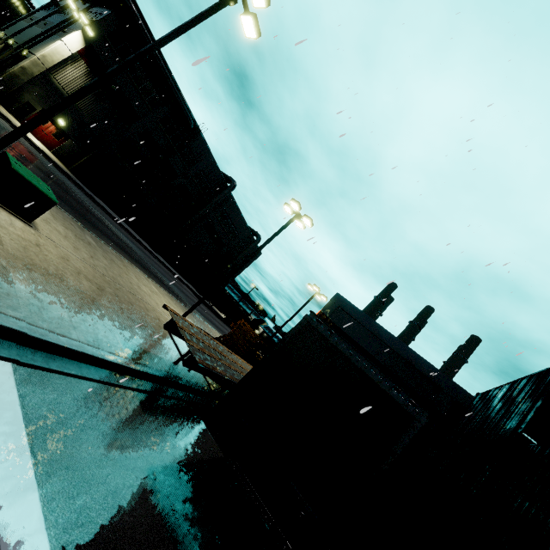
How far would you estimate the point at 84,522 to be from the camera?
328 cm

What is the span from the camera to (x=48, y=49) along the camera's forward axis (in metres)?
23.1

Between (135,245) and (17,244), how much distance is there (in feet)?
78.0

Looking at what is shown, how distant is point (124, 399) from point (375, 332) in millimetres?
21416

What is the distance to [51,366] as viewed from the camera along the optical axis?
4.71m

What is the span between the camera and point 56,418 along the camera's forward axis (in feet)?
13.4

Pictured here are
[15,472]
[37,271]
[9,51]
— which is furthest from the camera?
[9,51]

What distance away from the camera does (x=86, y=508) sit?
3.43 metres

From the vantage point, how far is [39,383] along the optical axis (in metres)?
4.31

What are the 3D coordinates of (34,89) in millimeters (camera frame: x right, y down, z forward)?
(-21003, -16194, 24047)

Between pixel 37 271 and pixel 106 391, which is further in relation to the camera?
pixel 37 271

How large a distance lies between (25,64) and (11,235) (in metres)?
27.0

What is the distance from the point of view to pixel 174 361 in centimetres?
959

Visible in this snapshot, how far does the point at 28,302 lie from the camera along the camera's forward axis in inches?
206

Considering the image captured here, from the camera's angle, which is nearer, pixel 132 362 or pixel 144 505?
pixel 144 505

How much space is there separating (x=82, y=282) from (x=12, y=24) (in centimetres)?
5151

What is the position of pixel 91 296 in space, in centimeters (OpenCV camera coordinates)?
(-528, 63, 791)

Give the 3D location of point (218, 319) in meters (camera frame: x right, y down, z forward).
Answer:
(-9.48, 7.45, 46.31)

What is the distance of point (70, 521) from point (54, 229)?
9.61 metres

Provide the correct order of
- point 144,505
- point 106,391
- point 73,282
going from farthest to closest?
point 73,282, point 106,391, point 144,505

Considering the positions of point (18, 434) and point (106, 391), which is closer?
point (18, 434)

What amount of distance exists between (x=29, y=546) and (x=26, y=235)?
24.3 ft

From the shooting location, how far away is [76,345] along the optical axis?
5379mm
